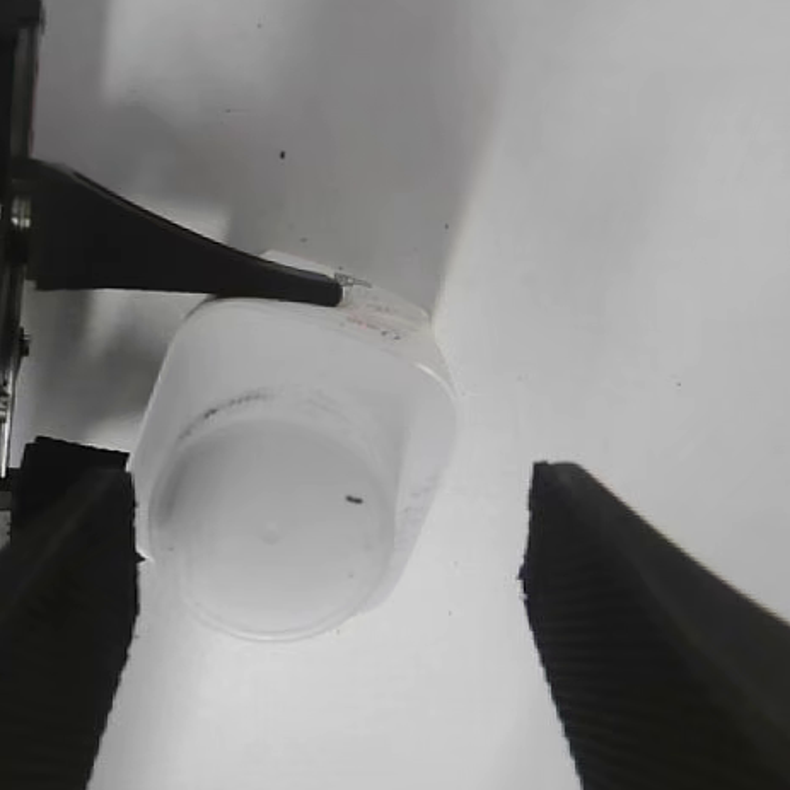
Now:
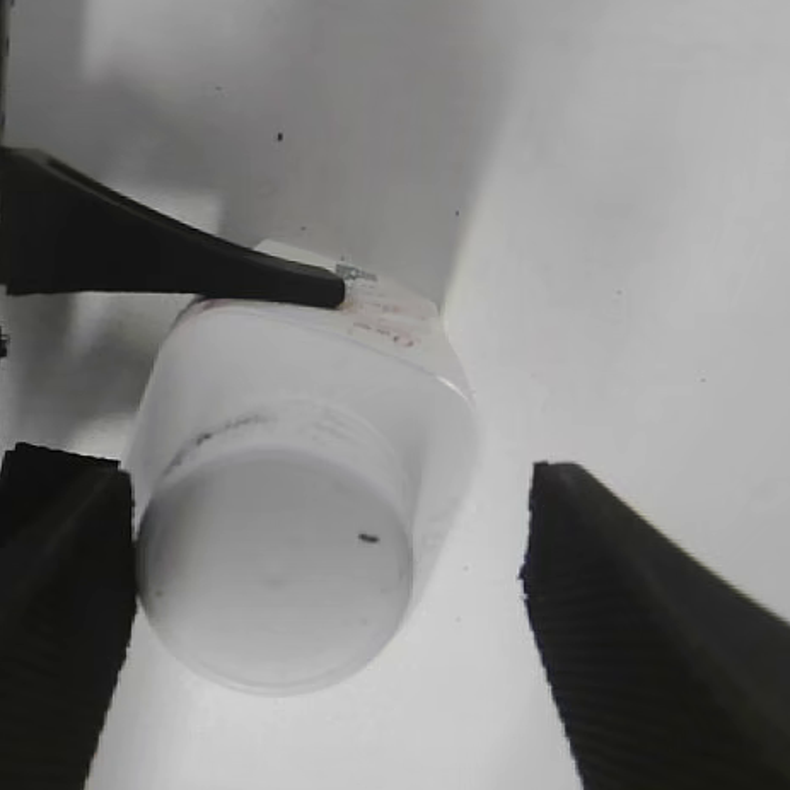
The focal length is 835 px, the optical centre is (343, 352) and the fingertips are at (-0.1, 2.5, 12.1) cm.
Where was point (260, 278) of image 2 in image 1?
[264, 279]
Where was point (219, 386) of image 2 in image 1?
[224, 368]
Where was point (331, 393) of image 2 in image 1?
[324, 377]
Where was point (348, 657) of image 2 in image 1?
[335, 608]
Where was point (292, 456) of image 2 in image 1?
[288, 427]
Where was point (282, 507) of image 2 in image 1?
[278, 472]
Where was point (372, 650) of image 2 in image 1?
[357, 602]
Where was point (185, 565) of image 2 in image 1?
[192, 523]
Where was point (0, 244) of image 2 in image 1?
[31, 246]
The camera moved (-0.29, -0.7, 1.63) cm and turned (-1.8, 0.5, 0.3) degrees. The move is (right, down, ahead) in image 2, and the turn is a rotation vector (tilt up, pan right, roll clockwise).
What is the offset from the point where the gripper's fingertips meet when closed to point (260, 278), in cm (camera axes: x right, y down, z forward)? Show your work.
Same point in image 1: (264, 279)
Lens distortion: small
With the camera's turn undone = (264, 279) rotated by (1.8, -0.5, -0.3) degrees = (256, 253)
Parallax in y = 253 − 278 = -25 px
Pixels from centre = 253 − 352 = -99 px
Depth = (focal length × move down − pixels from centre × move ahead) / parallax = (835 × (-0.7) − (-99) × 1.63) / (-25) = (-584.5 − (-161.37)) / (-25) = -423.13 / (-25) = 16.9 cm
Right of the camera = (x − centre x) × depth / focal length = (260 − 343) × 16.9 / 835 = -1.7 cm
Down from the camera = (y − centre y) × depth / focal length = (278 − 352) × 16.9 / 835 = -1.5 cm
From the fingertips = (right, down, depth) − fingertips = (-1.7, -1.5, 16.9) − (-0.1, 2.5, 12.1) = (-1.6, -4.0, 4.8) cm
Between the fingers? no
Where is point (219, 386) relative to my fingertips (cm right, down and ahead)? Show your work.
Same point in image 1: (224, 368)
Lens distortion: small
With the camera's turn undone = (224, 368) rotated by (1.8, -0.5, -0.3) degrees = (217, 342)
Parallax in y = 342 − 386 = -44 px
Pixels from centre = 342 − 352 = -10 px
Depth = (focal length × move down − pixels from centre × move ahead) / parallax = (835 × (-0.7) − (-10) × 1.63) / (-44) = (-584.5 − (-16.3)) / (-44) = -568.2 / (-44) = 12.9 cm
Right of the camera = (x − centre x) × depth / focal length = (219 − 343) × 12.9 / 835 = -1.9 cm
Down from the camera = (y − centre y) × depth / focal length = (386 − 352) × 12.9 / 835 = 0.5 cm
From the fingertips = (right, down, depth) − fingertips = (-1.9, 0.5, 12.9) − (-0.1, 2.5, 12.1) = (-1.8, -2.0, 0.8) cm
Between the fingers? no
